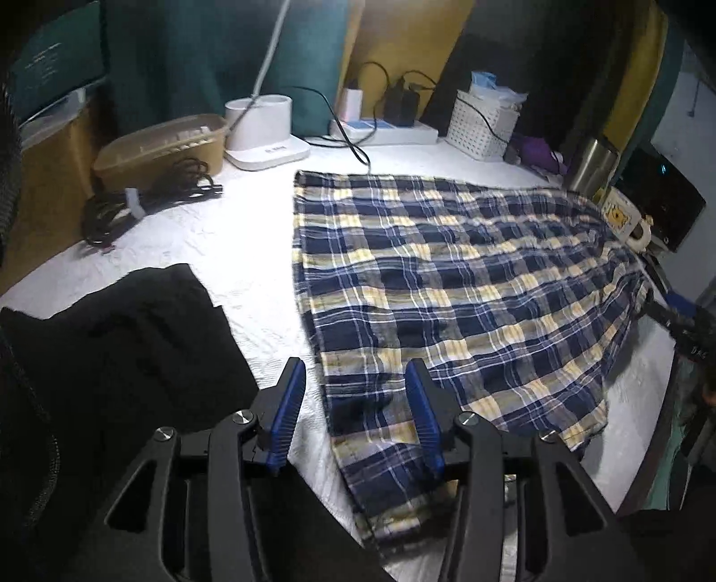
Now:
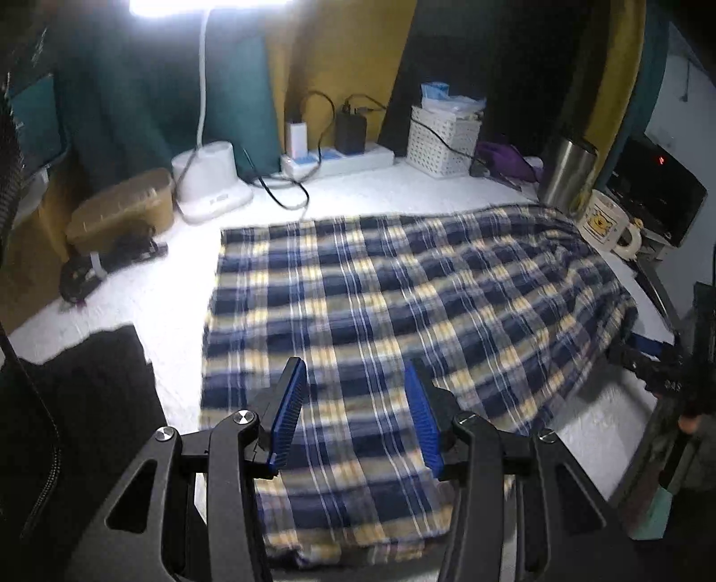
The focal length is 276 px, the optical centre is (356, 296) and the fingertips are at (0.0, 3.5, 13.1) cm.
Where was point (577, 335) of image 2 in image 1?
[619, 298]
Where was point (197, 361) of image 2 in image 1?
[292, 302]
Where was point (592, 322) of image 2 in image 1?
[627, 290]
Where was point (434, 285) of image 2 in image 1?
[512, 244]
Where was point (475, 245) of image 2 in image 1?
[531, 218]
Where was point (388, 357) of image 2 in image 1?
[492, 300]
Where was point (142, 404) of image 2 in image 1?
[215, 351]
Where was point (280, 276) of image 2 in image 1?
[372, 222]
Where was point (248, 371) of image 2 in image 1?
[370, 305]
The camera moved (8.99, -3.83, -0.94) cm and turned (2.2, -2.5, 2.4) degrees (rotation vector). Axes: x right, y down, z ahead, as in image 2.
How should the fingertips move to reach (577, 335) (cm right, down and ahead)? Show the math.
Match in image 1: (619, 298)
Lens distortion: too large to triangulate
Depth by eye ≈ 19.0 cm
Right of the camera ≈ 20.2 cm
Down from the camera ≈ 3.5 cm
From the fingertips = (right, down, depth) - fingertips = (20.2, 3.5, 19.0) - (0.0, 3.5, 13.1) = (20.2, 0.0, 5.9) cm
Between the fingers? no
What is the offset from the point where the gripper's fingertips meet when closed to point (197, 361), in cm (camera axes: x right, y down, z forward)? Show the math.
Match in image 1: (292, 302)
Lens distortion: too large to triangulate
Depth by eye ≈ 18.7 cm
Right of the camera ≈ -12.5 cm
Down from the camera ≈ 5.1 cm
From the fingertips = (right, down, depth) - fingertips = (-12.5, 5.1, 18.7) - (0.0, 3.5, 13.1) = (-12.5, 1.6, 5.6) cm
Between the fingers? no
